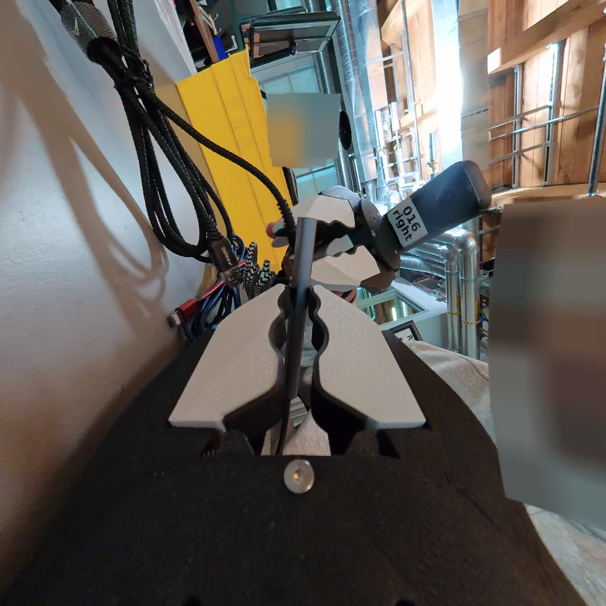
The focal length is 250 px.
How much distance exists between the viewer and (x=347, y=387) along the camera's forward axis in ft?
0.238

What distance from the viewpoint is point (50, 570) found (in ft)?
0.139

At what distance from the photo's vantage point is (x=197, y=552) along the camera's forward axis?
41 millimetres

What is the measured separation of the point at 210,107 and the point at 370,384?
41.6cm

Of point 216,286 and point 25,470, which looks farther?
point 216,286

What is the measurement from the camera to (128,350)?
0.332ft

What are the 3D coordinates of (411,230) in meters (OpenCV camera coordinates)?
(0.103, -0.069, 0.242)

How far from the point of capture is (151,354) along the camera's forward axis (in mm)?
114

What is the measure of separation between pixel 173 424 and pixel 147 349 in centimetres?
6.2

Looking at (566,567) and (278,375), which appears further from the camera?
(566,567)

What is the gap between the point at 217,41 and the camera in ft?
10.005

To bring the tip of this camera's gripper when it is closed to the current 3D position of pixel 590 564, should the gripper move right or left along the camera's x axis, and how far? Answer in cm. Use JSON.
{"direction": "right", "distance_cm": 22.0}

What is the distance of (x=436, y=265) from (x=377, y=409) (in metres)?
3.813

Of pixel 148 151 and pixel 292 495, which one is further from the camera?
pixel 148 151

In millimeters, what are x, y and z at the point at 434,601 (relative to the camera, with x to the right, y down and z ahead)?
(19, 43, 36)

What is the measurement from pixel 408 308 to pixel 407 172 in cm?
228.5

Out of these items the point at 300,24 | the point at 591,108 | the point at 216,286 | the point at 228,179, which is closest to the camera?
the point at 216,286

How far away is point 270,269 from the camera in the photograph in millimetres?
426

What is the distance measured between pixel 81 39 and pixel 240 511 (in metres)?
0.180

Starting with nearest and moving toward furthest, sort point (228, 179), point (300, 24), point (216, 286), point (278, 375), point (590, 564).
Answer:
point (278, 375)
point (216, 286)
point (590, 564)
point (228, 179)
point (300, 24)

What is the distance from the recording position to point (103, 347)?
9.0 cm

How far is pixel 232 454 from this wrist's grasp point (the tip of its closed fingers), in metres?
0.099

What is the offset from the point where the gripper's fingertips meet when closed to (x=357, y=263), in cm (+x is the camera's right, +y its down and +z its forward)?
(4.3, -2.0, 4.7)

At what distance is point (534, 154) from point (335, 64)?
160.61 inches

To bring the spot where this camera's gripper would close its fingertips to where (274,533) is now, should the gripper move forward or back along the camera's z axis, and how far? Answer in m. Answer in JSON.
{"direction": "back", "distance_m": 0.101}

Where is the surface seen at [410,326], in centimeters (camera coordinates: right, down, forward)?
(42.9, 9.5, 101.1)

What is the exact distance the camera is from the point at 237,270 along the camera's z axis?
0.464 ft
